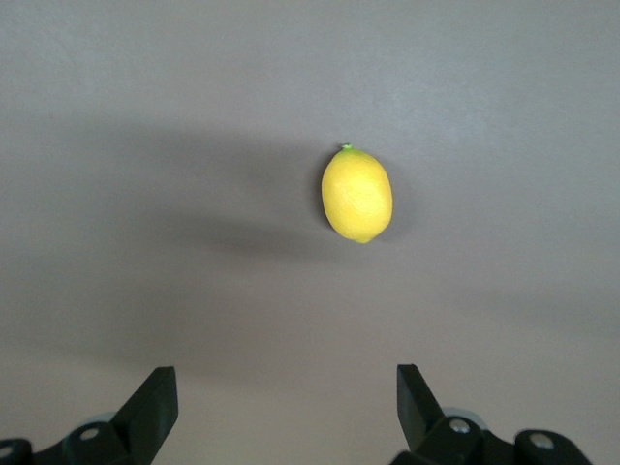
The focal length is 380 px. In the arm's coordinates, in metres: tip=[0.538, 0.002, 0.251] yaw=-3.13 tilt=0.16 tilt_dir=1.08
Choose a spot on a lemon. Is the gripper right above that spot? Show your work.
Lemon: at (356, 189)
Spot straight below the gripper: (318, 230)
Gap right in the picture ≈ 0.037 m
Gap up in the picture ≈ 0.053 m
Picture right, in the arm's axes = (cos(yaw), sin(yaw)) = (cos(-3.13), sin(-3.13)) = (-1.000, -0.012)
Picture up, in the arm's axes = (-sin(yaw), cos(yaw)) = (0.012, -1.000)
Move = gap right × picture right + gap up × picture up = 0.037 × (-1.000, -0.012) + 0.053 × (0.012, -1.000) = (-0.036, -0.053) m
Goal = tip + move = (0.538, 0.002) + (-0.036, -0.053) = (0.502, -0.051) m
Length of the move = √((-0.036)² + (-0.053)²) = 0.064 m
Lined up (within 0.02 m)? 0.064 ≥ 0.02, so no
